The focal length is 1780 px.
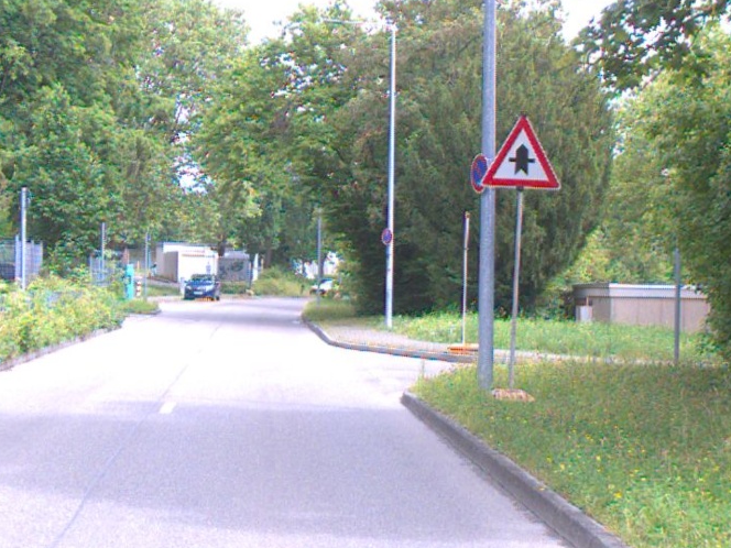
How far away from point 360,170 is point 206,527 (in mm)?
49675

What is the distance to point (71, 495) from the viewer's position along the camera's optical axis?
11.6 metres

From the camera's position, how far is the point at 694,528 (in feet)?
29.6

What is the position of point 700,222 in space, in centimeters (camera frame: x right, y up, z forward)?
(387, 57, 2074)

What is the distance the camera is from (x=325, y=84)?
62126 mm

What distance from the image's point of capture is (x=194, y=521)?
10736mm

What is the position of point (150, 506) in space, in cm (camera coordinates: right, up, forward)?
(-137, -141, 1123)

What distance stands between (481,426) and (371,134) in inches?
1676

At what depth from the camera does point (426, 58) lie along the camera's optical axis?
56.5 metres

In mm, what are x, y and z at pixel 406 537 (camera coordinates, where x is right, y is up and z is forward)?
(236, -1456, 10327)

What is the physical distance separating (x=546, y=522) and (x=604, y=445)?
6.15ft

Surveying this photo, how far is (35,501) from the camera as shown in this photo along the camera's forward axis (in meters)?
11.4

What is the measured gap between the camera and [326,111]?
61.1 metres

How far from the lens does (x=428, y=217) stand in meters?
54.3

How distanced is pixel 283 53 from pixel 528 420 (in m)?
47.4

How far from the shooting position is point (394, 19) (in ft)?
192
